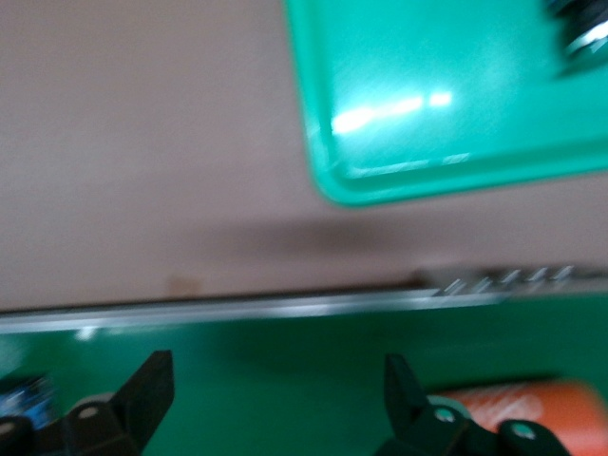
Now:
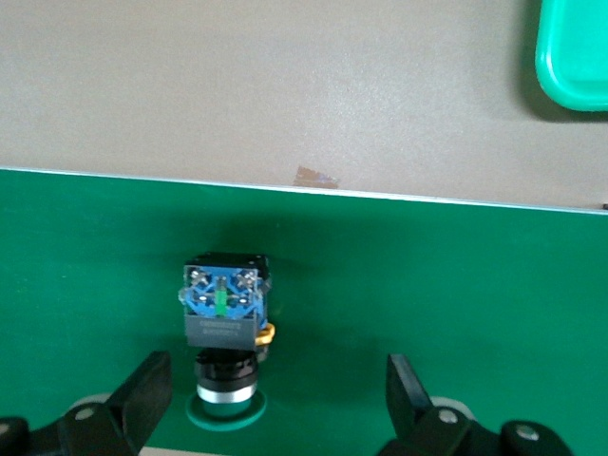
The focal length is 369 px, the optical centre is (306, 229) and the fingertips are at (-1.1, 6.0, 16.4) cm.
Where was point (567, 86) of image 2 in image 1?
[344, 186]
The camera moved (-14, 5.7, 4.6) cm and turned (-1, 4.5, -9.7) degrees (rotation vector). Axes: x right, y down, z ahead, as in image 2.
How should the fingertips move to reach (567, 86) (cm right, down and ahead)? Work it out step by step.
Same point in image 1: (344, 186)
Lens distortion: small
Without the rotation = (344, 186) rotated by (1, -4.5, 9.7) degrees = (322, 184)
Disparity in x = 322 - 567 = -245 px
Pixels from centre = 322 - 306 = 16 px
Depth = (focal length × move right - pixels from centre × move ahead) / disparity = (369 × (-14) - 16 × 4.6) / (-245) = (-5166 - 73.6) / (-245) = -5239.6 / (-245) = 21.4 cm
Right of the camera ≈ 15.4 cm
Down from the camera ≈ -8.4 cm
Offset = (right, down, depth) - fingertips = (15.4, -8.4, 21.4) - (-1.1, 6.0, 16.4) = (16.5, -14.4, 5.0) cm
If I closed now, would that point be between the fingertips? no
